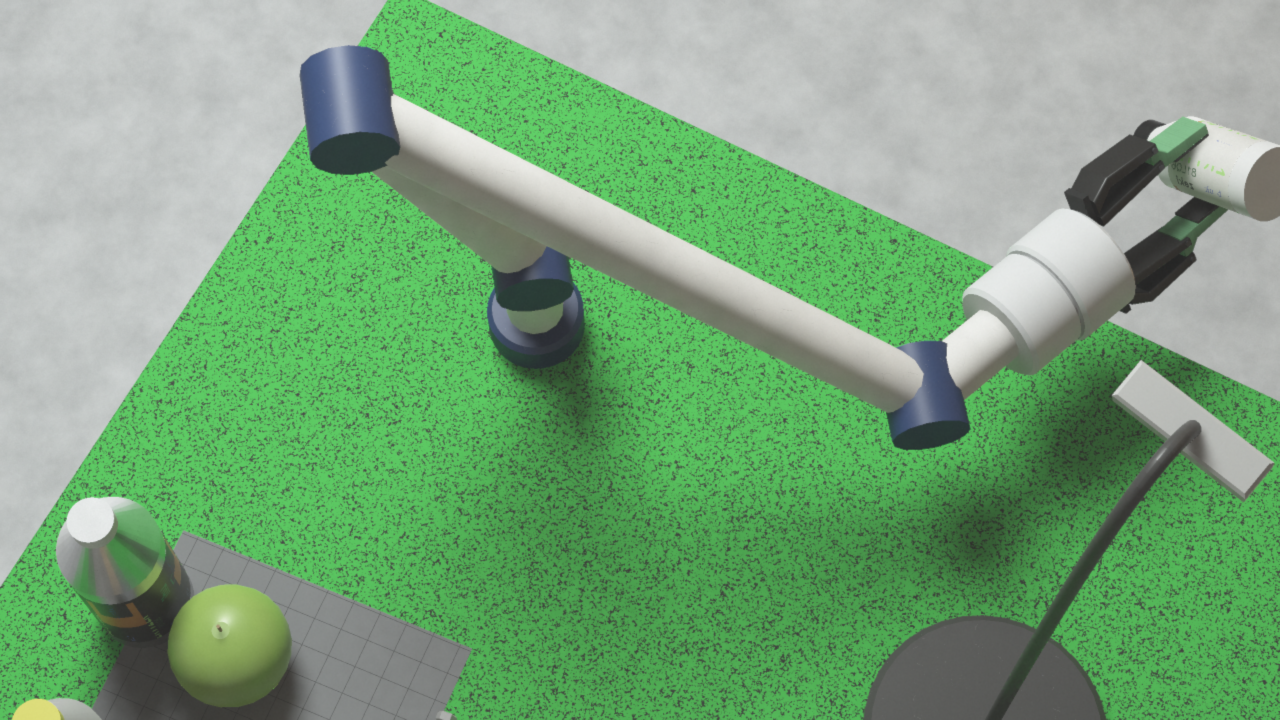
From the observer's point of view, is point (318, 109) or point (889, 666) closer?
point (318, 109)

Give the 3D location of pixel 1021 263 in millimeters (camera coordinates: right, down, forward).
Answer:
(259, -66, 1630)

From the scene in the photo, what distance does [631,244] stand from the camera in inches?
58.94

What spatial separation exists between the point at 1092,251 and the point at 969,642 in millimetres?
283

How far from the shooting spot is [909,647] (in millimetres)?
1662

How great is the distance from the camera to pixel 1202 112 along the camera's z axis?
9.119 ft

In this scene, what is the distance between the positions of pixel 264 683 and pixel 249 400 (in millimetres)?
233

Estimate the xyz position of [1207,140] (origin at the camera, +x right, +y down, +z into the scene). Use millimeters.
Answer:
(395, -153, 1669)

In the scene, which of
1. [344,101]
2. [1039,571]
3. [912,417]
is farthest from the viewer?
[1039,571]

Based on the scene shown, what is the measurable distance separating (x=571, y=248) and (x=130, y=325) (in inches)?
51.44

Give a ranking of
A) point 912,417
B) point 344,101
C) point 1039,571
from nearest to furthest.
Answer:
point 344,101, point 912,417, point 1039,571

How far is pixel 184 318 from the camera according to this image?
1.78 m

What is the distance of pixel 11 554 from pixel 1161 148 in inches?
56.44

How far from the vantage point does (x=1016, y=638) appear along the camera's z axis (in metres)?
1.66

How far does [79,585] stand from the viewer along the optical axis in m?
1.56

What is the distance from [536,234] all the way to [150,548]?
0.34 metres

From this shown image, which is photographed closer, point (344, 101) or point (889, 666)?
point (344, 101)

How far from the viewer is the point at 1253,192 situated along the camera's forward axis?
1638 mm

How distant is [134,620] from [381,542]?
0.614 feet

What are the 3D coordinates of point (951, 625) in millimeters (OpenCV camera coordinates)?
(217, 185, 1668)

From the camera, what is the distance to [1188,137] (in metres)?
1.66

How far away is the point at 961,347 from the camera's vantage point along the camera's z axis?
1617 millimetres

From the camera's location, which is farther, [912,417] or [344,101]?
[912,417]
